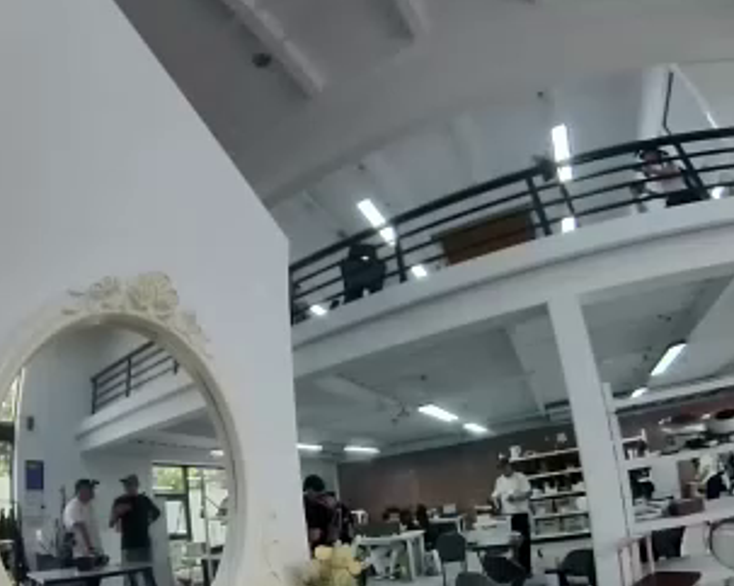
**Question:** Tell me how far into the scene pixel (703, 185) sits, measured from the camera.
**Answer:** 237 cm

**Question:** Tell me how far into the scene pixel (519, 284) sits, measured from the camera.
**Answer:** 261 cm

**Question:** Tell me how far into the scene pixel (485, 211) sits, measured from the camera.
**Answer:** 349 cm

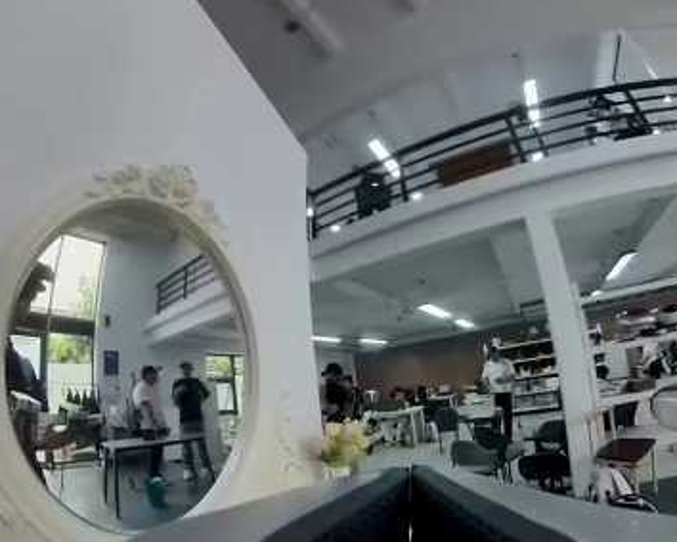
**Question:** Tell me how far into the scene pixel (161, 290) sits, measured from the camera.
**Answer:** 53 cm

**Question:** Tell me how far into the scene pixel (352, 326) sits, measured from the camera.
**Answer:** 488 cm

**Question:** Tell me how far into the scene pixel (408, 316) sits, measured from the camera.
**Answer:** 470 cm

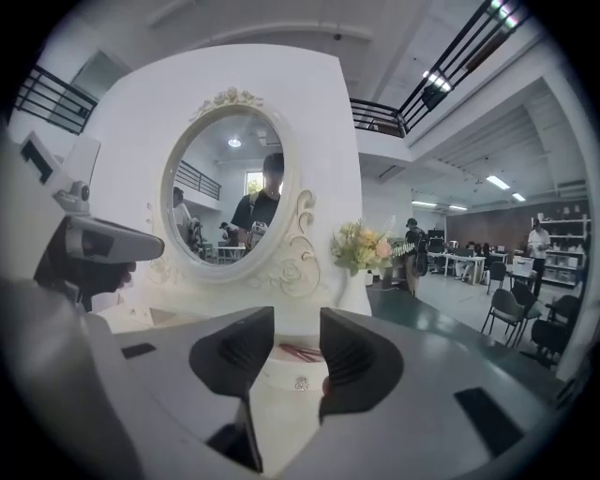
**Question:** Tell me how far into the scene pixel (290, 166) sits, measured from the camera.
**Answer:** 38 cm

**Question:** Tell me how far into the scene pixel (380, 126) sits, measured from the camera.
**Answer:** 208 cm

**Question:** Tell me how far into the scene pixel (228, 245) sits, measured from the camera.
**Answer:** 41 cm

